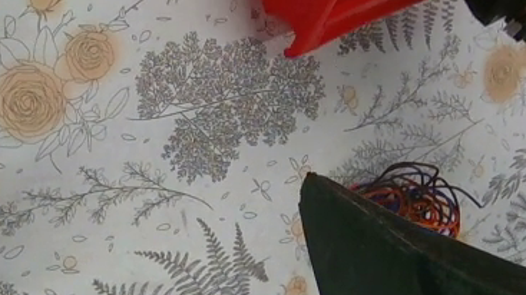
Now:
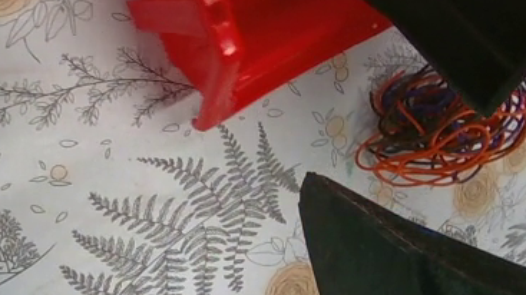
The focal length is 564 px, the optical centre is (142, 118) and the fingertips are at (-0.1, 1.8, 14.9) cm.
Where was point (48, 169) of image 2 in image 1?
[61, 259]
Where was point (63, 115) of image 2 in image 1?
[77, 215]
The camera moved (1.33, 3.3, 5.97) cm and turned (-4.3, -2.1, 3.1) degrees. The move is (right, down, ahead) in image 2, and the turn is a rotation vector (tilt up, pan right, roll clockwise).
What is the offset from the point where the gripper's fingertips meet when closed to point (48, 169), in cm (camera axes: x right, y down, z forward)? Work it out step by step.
Match in image 1: (61, 259)
Lens distortion: small
Corrected for the turn = (61, 259) rotated by (4.3, 2.1, -3.1) degrees = (90, 218)
Shift in y = 218 - 169 = 49 px
Pixels from centre = 218 - 118 = 100 px
Depth = (focal length · move down - pixels from centre · move ahead) / shift = (564 · 3.3 - 100 · 5.97) / 49 = (1861.2 - 597) / 49 = 1264.2 / 49 = 25.8 cm
Right of the camera = (x - centre x) · depth / focal length = (48 - 142) · 25.8 / 564 = -4.3 cm
Down from the camera = (y - centre y) · depth / focal length = (169 - 118) · 25.8 / 564 = 2.3 cm
From the fingertips = (right, down, depth) - fingertips = (-4.3, 2.3, 25.8) - (-0.1, 1.8, 14.9) = (-4.2, 0.5, 10.9) cm
Would the fingertips close on that exact spot? no
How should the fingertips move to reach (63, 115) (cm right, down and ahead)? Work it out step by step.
Match in image 1: (77, 215)
Lens distortion: small
Corrected for the turn = (77, 215) rotated by (4.3, 2.1, -3.1) degrees = (103, 174)
Shift in y = 174 - 115 = 59 px
Pixels from centre = 174 - 118 = 56 px
Depth = (focal length · move down - pixels from centre · move ahead) / shift = (564 · 3.3 - 56 · 5.97) / 59 = (1861.2 - 334.32) / 59 = 1526.88 / 59 = 25.9 cm
Right of the camera = (x - centre x) · depth / focal length = (63 - 142) · 25.9 / 564 = -3.6 cm
Down from the camera = (y - centre y) · depth / focal length = (115 - 118) · 25.9 / 564 = -0.1 cm
From the fingertips = (right, down, depth) - fingertips = (-3.6, -0.1, 25.9) - (-0.1, 1.8, 14.9) = (-3.5, -1.9, 11.0) cm
Would the fingertips close on that exact spot? no
